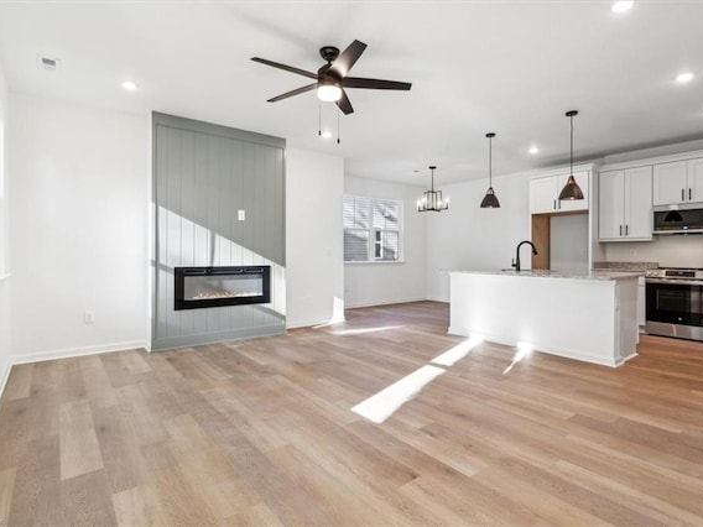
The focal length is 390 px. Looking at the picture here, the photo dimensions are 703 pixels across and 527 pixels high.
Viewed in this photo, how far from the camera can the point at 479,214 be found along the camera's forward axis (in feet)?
27.8

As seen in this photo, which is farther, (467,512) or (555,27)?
(555,27)

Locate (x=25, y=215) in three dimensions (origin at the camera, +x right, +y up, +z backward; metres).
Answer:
(-3.47, 0.51, -4.11)

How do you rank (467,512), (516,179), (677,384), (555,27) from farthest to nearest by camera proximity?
(516,179), (677,384), (555,27), (467,512)

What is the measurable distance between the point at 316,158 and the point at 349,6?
3733mm

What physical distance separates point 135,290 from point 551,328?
501 centimetres

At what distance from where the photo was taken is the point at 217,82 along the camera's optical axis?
380 cm

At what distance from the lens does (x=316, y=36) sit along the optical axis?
2.98m

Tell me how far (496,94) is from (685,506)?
145 inches

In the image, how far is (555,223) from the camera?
7.27 m

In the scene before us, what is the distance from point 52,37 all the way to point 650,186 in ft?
24.2

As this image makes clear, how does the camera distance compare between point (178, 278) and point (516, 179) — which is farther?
point (516, 179)

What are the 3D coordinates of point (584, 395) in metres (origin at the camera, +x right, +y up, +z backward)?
(1.93, -1.09, -3.18)

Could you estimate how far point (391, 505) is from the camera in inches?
70.7

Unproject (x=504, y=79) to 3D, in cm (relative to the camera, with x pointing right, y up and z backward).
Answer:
(147, 177, -369)

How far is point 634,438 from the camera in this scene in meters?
2.44

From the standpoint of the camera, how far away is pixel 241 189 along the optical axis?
5.32 metres

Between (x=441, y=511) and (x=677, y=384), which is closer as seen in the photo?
(x=441, y=511)

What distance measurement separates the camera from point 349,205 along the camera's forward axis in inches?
325

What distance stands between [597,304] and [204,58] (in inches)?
179

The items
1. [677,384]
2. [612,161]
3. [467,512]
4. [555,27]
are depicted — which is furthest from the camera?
[612,161]

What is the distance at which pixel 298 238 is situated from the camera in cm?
608

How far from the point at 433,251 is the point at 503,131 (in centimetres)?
450
